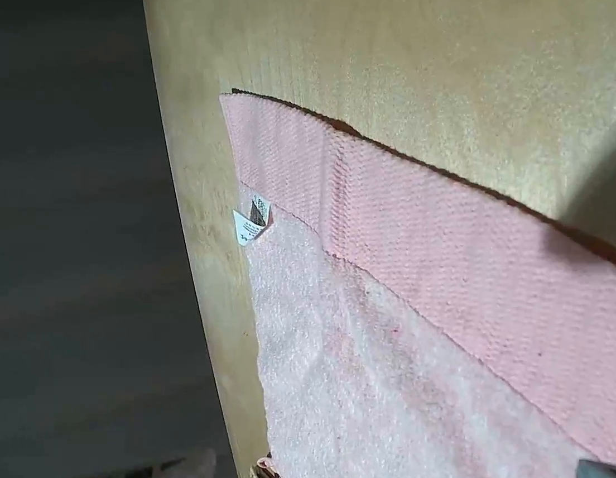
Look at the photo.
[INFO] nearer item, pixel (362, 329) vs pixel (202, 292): Pixel (362, 329)
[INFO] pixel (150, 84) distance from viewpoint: 1.06 m
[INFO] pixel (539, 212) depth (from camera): 0.15 m
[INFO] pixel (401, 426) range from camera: 0.24 m
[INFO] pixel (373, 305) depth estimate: 0.24 m
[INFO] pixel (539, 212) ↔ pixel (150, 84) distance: 1.02 m
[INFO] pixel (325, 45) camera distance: 0.24 m
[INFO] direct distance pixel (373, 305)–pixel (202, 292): 0.41 m
